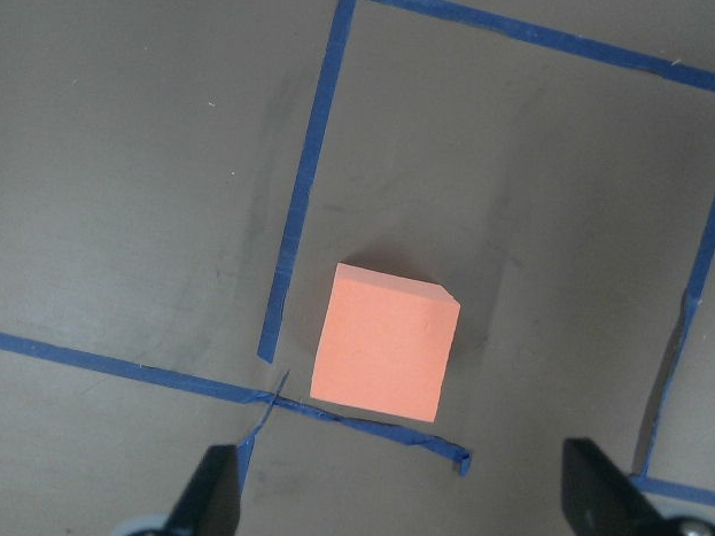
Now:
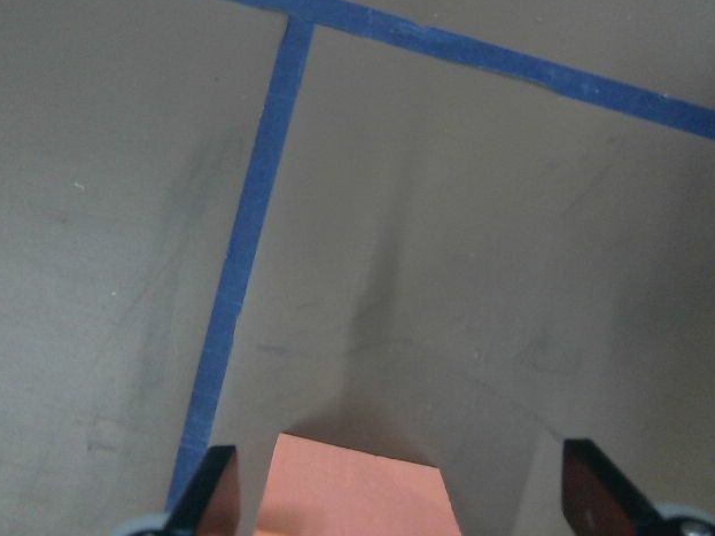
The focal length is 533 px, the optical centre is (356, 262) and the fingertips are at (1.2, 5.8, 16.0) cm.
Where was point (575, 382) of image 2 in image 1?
[527, 226]
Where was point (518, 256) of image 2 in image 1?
[488, 144]
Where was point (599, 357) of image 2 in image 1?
[542, 209]
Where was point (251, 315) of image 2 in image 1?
[319, 186]
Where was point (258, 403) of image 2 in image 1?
[324, 243]
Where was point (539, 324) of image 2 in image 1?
[502, 188]
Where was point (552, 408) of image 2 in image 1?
[512, 243]
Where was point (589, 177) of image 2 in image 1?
[531, 91]
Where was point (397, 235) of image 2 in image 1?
[411, 133]
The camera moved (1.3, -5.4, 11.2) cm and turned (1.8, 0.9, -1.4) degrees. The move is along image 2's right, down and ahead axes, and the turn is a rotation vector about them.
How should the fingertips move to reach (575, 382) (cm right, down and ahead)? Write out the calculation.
Same point in image 1: (527, 226)
Lens distortion: small
Without the rotation = (527, 226) rotated by (-1.8, -0.9, 1.4) degrees = (518, 247)
Shift in y = 247 - 382 = -135 px
Pixels from centre = 247 - 262 = -15 px
Depth = (focal length * move down - pixels from centre * move ahead) / shift = (533 * (-5.4) - (-15) * 11.2) / (-135) = (-2878.2 - (-168)) / (-135) = -2710.2 / (-135) = 20.1 cm
Right of the camera = (x - centre x) * depth / focal length = (575 - 356) * 20.1 / 533 = 8.3 cm
Down from the camera = (y - centre y) * depth / focal length = (382 - 262) * 20.1 / 533 = 4.5 cm
Offset = (right, down, depth) - fingertips = (8.3, 4.5, 20.1) - (1.2, 5.8, 16.0) = (7.1, -1.3, 4.1) cm
Between the fingers? no
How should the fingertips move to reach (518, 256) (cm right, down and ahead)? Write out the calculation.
Same point in image 1: (488, 144)
Lens distortion: small
Without the rotation = (488, 144) rotated by (-1.8, -0.9, 1.4) degrees = (481, 165)
Shift in y = 165 - 256 = -91 px
Pixels from centre = 165 - 262 = -97 px
Depth = (focal length * move down - pixels from centre * move ahead) / shift = (533 * (-5.4) - (-97) * 11.2) / (-91) = (-2878.2 - (-1086.4)) / (-91) = -1791.8 / (-91) = 19.7 cm
Right of the camera = (x - centre x) * depth / focal length = (518 - 356) * 19.7 / 533 = 6.0 cm
Down from the camera = (y - centre y) * depth / focal length = (256 - 262) * 19.7 / 533 = -0.2 cm
Offset = (right, down, depth) - fingertips = (6.0, -0.2, 19.7) - (1.2, 5.8, 16.0) = (4.8, -6.0, 3.7) cm
Between the fingers? no
